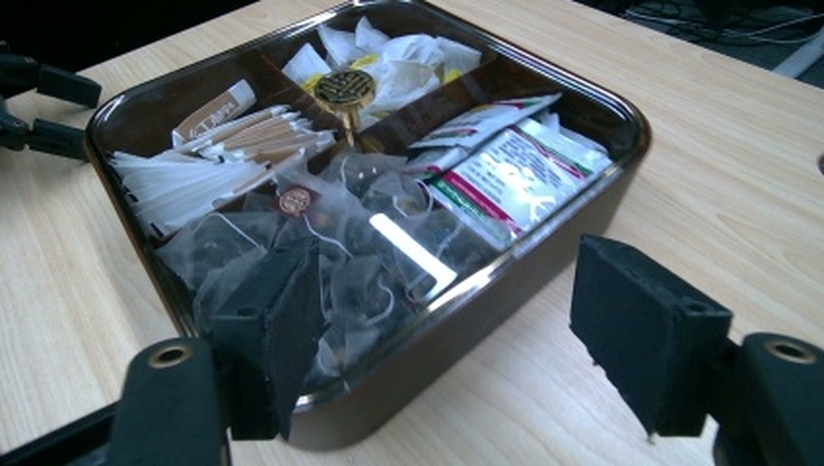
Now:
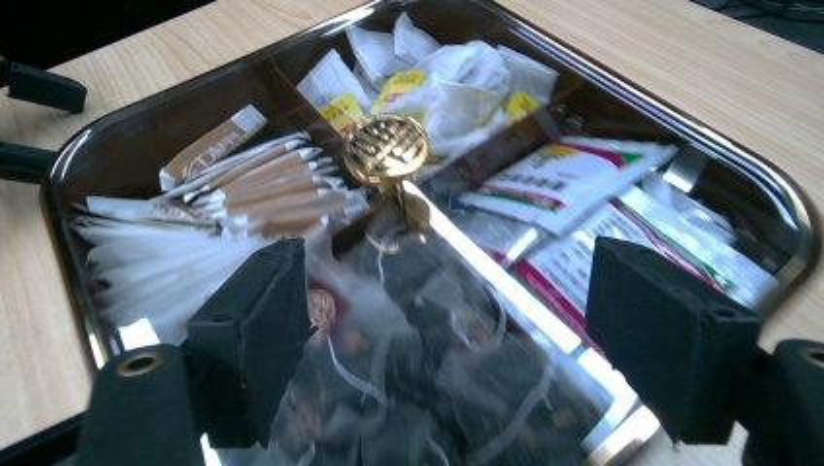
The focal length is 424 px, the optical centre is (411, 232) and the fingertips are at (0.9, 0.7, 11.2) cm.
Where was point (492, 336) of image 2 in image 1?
[423, 211]
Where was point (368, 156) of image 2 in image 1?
[331, 94]
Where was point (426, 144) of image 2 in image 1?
[373, 85]
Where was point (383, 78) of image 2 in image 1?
[348, 63]
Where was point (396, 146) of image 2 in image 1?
[351, 87]
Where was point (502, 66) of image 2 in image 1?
[437, 49]
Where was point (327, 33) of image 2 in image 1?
[302, 31]
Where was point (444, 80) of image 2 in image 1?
[392, 58]
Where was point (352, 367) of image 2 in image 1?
[323, 233]
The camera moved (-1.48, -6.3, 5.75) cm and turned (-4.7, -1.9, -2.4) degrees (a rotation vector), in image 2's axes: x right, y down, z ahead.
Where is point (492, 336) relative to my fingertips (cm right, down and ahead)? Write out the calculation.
In image 1: (423, 211)
Lens distortion: small
Corrected for the turn = (423, 211) rotated by (4.7, 1.9, 2.4) degrees = (439, 177)
Disparity in y = 177 - 336 = -159 px
Pixels from centre = 177 - 232 = -55 px
Depth = (focal length * move down - pixels from centre * move ahead) / disparity = (424 * (-6.3) - (-55) * 5.75) / (-159) = (-2671.2 - (-316.25)) / (-159) = -2354.95 / (-159) = 14.8 cm
Right of the camera = (x - centre x) * depth / focal length = (492 - 411) * 14.8 / 424 = 2.8 cm
Down from the camera = (y - centre y) * depth / focal length = (336 - 232) * 14.8 / 424 = 3.6 cm
Offset = (right, down, depth) - fingertips = (2.8, 3.6, 14.8) - (0.9, 0.7, 11.2) = (1.9, 2.9, 3.6) cm
Is that point where the fingertips would close? no
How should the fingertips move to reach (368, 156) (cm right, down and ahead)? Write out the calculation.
In image 1: (331, 94)
Lens distortion: small
Corrected for the turn = (331, 94) rotated by (4.7, 1.9, 2.4) degrees = (350, 52)
Disparity in y = 52 - 156 = -104 px
Pixels from centre = 52 - 232 = -180 px
Depth = (focal length * move down - pixels from centre * move ahead) / disparity = (424 * (-6.3) - (-180) * 5.75) / (-104) = (-2671.2 - (-1035)) / (-104) = -1636.2 / (-104) = 15.7 cm
Right of the camera = (x - centre x) * depth / focal length = (368 - 411) * 15.7 / 424 = -1.6 cm
Down from the camera = (y - centre y) * depth / focal length = (156 - 232) * 15.7 / 424 = -2.8 cm
Offset = (right, down, depth) - fingertips = (-1.6, -2.8, 15.7) - (0.9, 0.7, 11.2) = (-2.5, -3.5, 4.5) cm
Is that point where the fingertips would close? no
